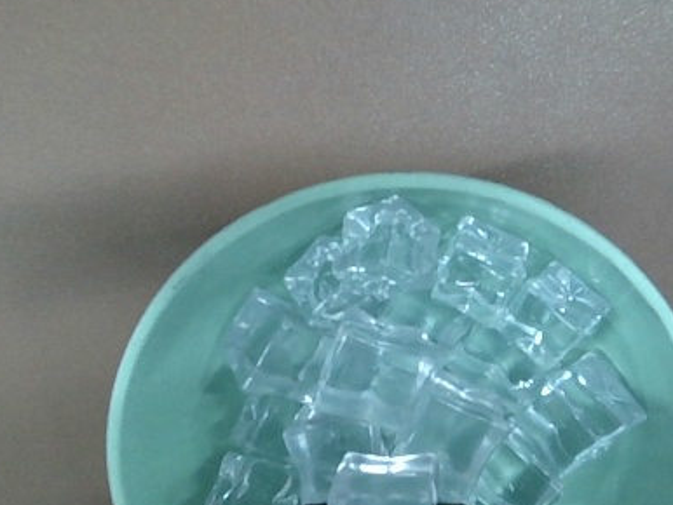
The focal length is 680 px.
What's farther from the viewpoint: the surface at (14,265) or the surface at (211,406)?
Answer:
surface at (14,265)
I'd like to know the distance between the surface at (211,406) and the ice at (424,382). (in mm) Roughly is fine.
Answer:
55
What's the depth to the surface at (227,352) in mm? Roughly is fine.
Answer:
174
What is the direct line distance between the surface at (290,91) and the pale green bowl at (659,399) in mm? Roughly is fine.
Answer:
124
